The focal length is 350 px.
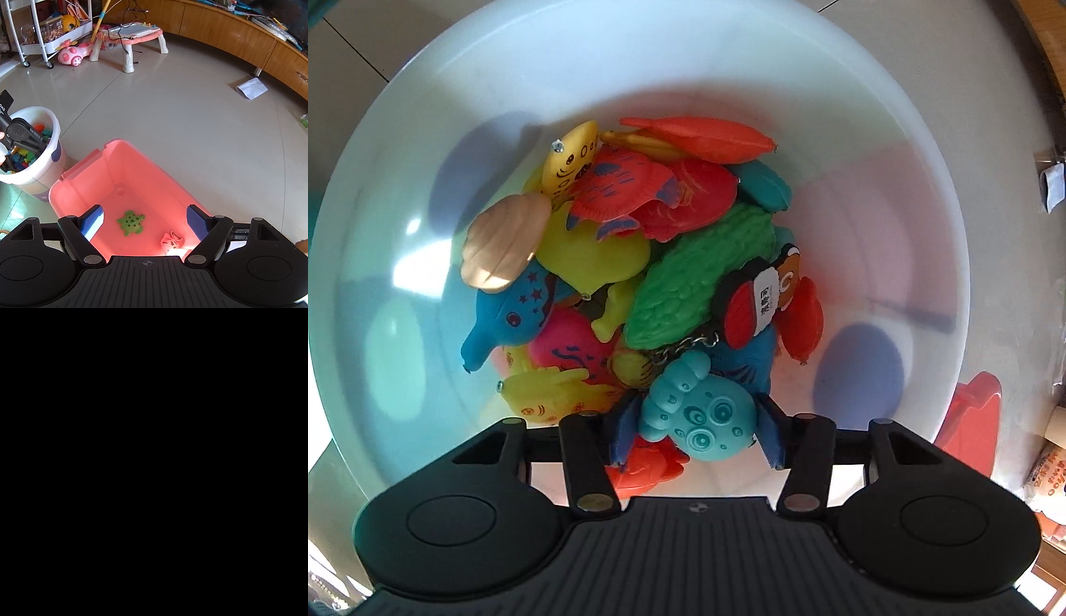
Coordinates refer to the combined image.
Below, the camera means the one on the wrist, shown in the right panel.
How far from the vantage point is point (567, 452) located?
0.077 m

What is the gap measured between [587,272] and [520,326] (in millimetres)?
26

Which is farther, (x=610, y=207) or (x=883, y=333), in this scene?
(x=883, y=333)

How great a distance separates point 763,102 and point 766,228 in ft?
0.141

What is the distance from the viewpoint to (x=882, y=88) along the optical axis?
0.239 ft

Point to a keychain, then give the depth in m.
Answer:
[749, 302], 0.109 m

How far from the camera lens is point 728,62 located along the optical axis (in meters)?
0.086

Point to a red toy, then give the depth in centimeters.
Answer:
(647, 467), 11.5 centimeters

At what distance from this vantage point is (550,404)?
106 mm

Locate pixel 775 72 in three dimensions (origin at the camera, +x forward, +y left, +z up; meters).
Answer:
(0.086, -0.024, 0.074)

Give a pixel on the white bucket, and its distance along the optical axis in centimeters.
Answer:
(853, 156), 9.9 centimeters

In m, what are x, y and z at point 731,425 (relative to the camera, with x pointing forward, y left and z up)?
(0.104, -0.011, -0.033)

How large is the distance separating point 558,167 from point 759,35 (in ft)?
0.224

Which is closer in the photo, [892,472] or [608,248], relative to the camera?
[892,472]

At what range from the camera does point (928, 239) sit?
9.1 centimetres

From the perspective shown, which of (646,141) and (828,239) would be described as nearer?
(646,141)

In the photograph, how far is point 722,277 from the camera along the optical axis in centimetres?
10.6

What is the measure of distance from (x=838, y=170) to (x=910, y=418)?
0.087 m

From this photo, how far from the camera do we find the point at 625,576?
4.3cm

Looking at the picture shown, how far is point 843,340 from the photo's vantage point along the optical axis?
131 millimetres
